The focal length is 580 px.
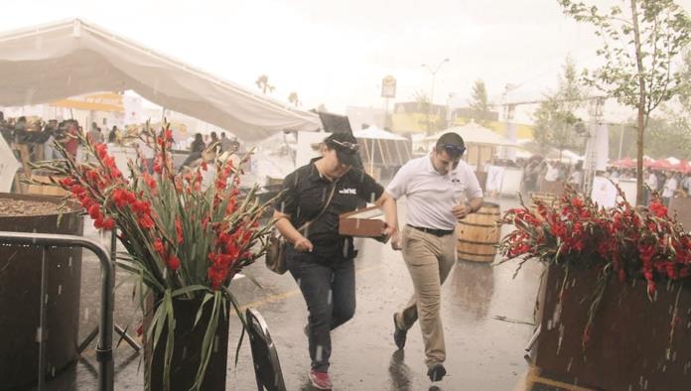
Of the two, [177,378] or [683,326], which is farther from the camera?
[683,326]

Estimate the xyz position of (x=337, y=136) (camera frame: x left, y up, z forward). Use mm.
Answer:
(62, 434, 4285)

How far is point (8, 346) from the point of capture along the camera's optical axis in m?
3.64

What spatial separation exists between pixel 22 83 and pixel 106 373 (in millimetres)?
10705

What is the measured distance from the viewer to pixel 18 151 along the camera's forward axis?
47.2 feet

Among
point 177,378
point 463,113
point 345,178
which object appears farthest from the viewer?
point 463,113

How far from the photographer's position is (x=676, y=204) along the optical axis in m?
15.6

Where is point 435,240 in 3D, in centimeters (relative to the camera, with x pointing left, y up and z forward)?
(-76, -38, 490)

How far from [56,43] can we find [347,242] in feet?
22.4

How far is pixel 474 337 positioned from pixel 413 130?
66.8 m

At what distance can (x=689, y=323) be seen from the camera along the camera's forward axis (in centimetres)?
403

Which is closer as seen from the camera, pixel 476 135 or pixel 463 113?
pixel 476 135

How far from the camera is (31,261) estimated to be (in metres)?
3.64

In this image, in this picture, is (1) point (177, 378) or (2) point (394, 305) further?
(2) point (394, 305)

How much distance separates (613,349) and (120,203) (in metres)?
3.64

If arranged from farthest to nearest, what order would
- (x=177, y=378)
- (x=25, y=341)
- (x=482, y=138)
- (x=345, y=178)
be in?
(x=482, y=138), (x=345, y=178), (x=25, y=341), (x=177, y=378)

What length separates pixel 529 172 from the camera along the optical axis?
29.2m

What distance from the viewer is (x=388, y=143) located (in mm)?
37375

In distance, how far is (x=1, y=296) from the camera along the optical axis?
3.56 m

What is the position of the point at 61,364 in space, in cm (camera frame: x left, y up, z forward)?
(202, -120, 413)

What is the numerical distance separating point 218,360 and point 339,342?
9.53ft

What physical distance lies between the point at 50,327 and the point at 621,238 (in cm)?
397

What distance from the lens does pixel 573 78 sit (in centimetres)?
3403
